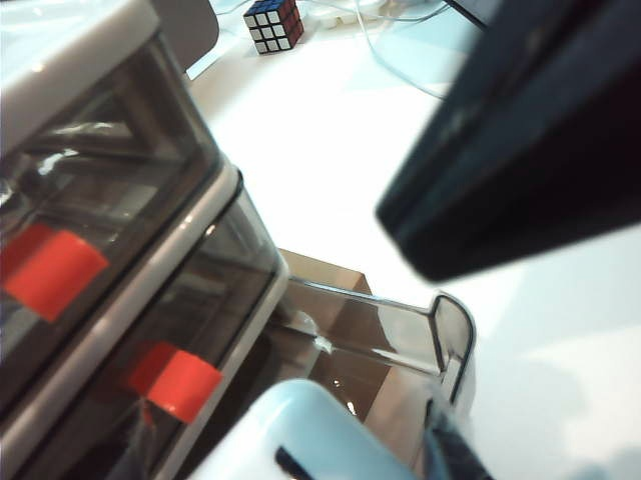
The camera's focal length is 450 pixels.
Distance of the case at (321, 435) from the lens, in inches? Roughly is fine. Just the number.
4
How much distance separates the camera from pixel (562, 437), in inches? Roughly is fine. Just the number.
9
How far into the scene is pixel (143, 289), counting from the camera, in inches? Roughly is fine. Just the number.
5
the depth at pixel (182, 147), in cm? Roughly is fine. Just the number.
13
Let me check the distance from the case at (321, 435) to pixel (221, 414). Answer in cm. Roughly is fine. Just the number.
10
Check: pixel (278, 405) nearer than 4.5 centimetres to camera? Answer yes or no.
no
